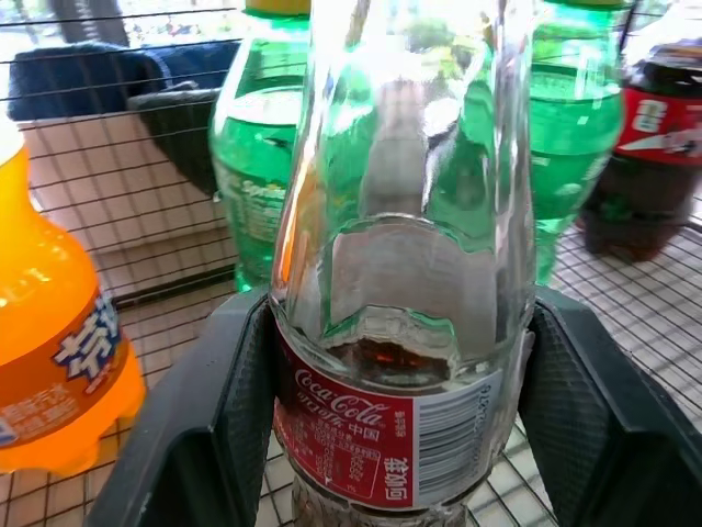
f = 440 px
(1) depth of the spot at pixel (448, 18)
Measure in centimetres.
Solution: approximately 6.3 centimetres
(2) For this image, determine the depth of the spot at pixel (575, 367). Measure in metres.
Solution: approximately 0.067 metres
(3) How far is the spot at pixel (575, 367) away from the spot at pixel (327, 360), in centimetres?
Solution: approximately 3.9 centimetres
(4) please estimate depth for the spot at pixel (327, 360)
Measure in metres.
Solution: approximately 0.072 metres
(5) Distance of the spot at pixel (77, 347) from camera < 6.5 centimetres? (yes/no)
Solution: no
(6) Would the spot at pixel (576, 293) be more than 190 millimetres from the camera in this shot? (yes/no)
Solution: yes
